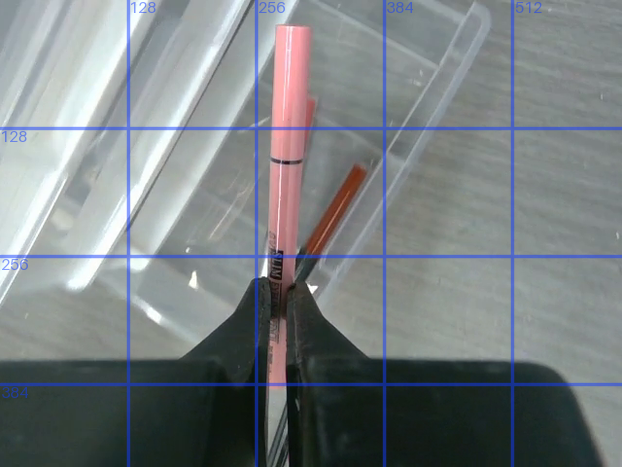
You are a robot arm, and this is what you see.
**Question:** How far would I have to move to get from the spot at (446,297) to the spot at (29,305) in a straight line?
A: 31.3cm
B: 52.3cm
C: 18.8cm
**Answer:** A

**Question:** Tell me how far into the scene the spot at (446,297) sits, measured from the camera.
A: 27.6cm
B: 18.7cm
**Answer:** A

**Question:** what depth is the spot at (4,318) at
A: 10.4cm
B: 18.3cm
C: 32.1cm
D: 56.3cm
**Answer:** C

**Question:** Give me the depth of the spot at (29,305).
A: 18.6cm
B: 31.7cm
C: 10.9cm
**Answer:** B

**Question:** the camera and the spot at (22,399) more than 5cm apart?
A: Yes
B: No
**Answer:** B

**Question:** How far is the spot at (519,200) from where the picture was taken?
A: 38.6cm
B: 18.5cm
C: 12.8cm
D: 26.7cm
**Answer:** D

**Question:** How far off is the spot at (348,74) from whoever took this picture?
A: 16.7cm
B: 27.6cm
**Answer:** B

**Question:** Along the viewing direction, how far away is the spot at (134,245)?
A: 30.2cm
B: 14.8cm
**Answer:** A

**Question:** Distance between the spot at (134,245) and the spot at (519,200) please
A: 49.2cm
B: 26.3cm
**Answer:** B

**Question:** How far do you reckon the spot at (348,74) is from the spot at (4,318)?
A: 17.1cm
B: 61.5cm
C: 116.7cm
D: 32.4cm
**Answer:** D

